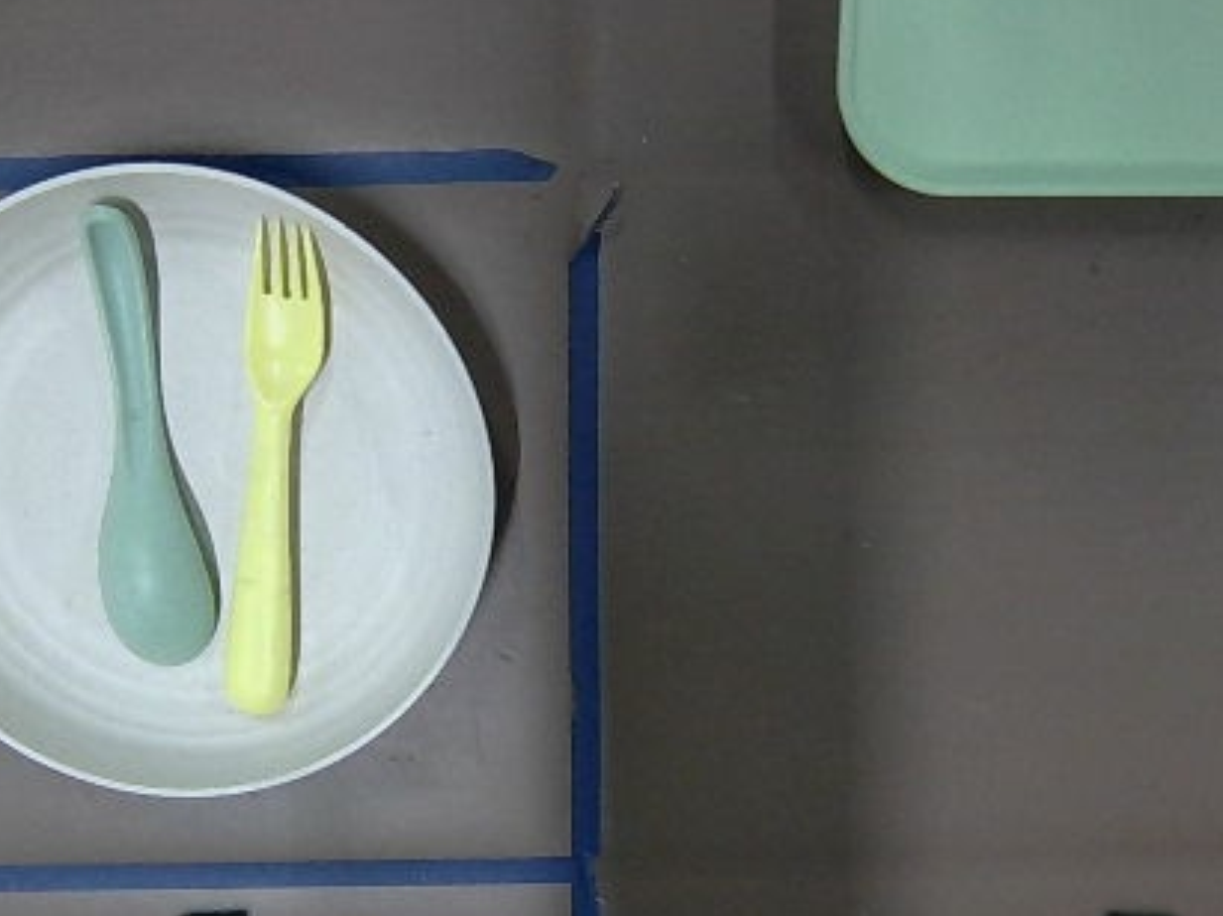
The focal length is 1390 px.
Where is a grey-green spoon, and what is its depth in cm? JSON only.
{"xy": [156, 551], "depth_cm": 45.2}
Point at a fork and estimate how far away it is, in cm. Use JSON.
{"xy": [290, 275], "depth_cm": 43.2}
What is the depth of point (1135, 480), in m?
0.46
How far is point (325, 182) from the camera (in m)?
0.43
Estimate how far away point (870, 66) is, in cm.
42.4
